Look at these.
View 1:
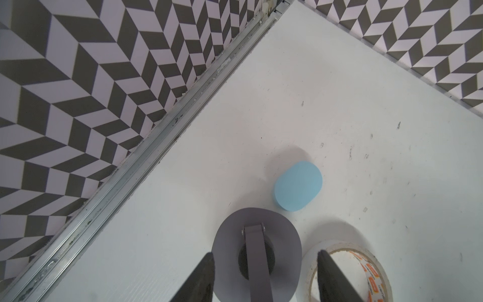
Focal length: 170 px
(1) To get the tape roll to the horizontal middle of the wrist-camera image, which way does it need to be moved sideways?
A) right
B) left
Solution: B
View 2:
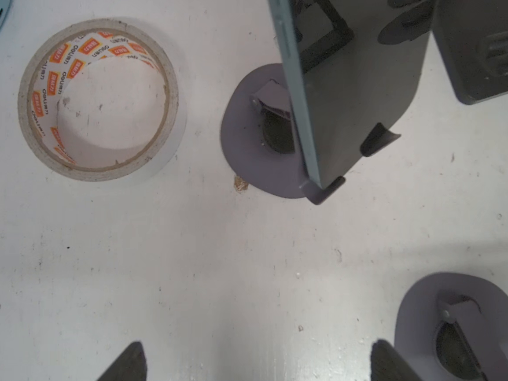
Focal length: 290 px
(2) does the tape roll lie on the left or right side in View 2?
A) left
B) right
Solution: A
